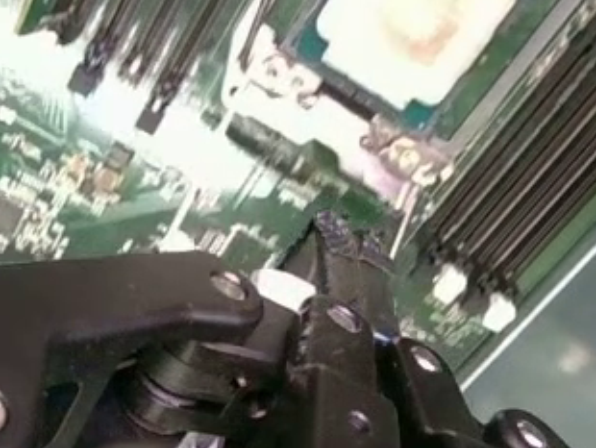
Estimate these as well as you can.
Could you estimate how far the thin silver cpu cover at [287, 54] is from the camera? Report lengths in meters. 0.219 m
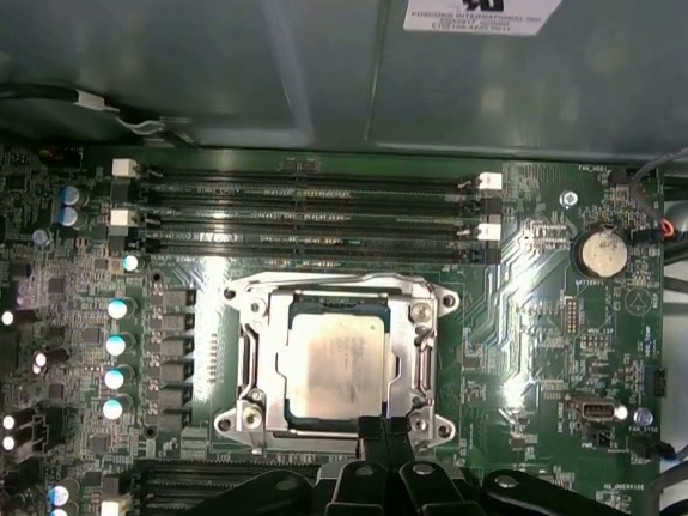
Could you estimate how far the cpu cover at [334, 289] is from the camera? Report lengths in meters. 0.203 m
